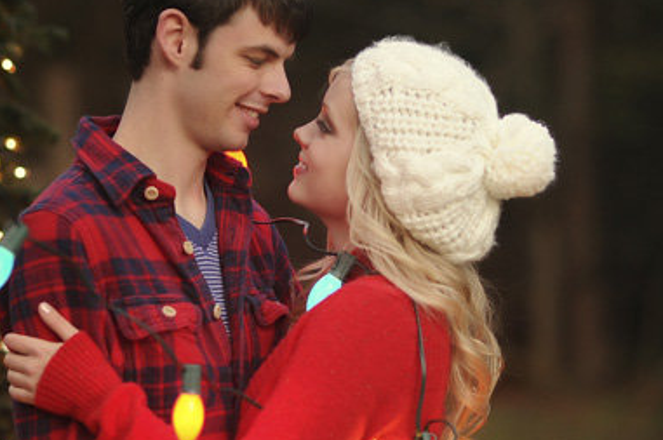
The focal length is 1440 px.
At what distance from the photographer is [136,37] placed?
2.72m

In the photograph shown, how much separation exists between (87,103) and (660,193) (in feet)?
19.5

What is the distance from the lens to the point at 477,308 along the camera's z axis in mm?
2750

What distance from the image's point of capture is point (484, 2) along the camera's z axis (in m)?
13.9

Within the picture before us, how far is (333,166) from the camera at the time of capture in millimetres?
2787

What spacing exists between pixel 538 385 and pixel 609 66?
124 inches

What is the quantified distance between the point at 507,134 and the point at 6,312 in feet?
3.25

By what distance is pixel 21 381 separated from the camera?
7.80ft

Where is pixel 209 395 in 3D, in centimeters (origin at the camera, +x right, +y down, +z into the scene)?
(-22, 32, 259)

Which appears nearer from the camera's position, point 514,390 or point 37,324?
point 37,324

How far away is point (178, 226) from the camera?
8.66 feet

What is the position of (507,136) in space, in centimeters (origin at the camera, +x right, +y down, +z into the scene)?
(33, -16, 274)

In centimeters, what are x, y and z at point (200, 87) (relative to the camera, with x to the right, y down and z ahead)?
(-24, -25, 266)

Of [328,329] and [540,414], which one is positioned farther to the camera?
[540,414]

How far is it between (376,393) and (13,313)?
2.13ft

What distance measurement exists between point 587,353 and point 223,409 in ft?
37.1

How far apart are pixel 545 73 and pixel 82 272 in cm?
1169

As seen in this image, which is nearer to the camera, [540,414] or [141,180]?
[141,180]

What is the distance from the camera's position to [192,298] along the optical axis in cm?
261

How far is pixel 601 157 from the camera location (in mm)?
14724

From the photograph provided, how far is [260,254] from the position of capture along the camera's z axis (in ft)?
9.59
